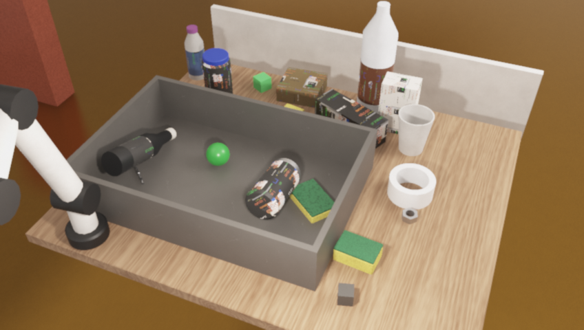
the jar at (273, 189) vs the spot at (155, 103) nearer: The jar at (273, 189)
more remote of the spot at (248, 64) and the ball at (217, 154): The spot at (248, 64)
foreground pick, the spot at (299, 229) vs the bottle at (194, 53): The spot at (299, 229)
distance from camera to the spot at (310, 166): 1.44 meters
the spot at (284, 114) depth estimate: 1.43 meters
